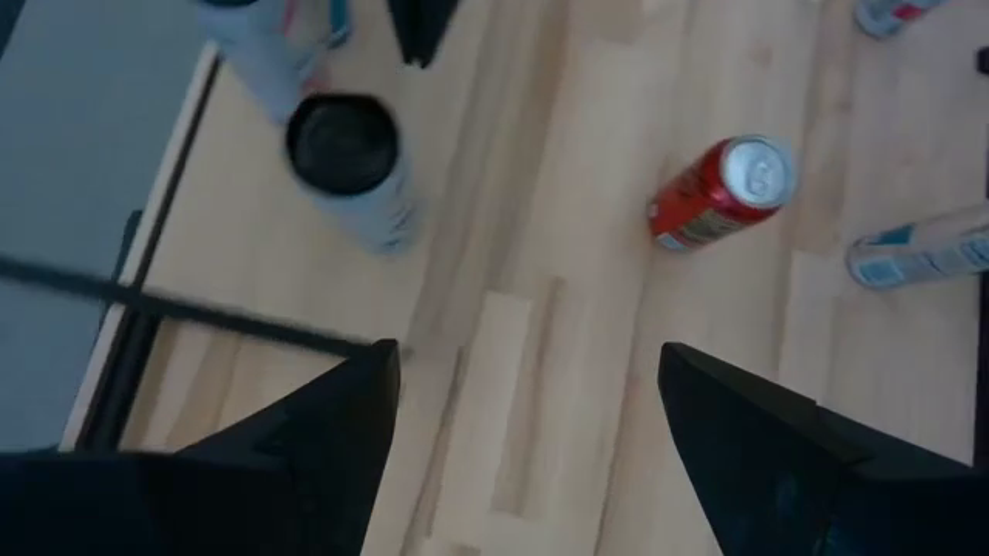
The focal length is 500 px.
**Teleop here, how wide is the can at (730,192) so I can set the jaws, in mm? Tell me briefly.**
A grasp on the can at (730,192) requires a jaw opening of about 60 millimetres.

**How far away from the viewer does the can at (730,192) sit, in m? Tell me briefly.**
The can at (730,192) has a depth from the camera of 0.340 metres.

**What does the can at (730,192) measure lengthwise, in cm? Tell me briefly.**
The maximum extent of the can at (730,192) is roughly 12.0 centimetres.

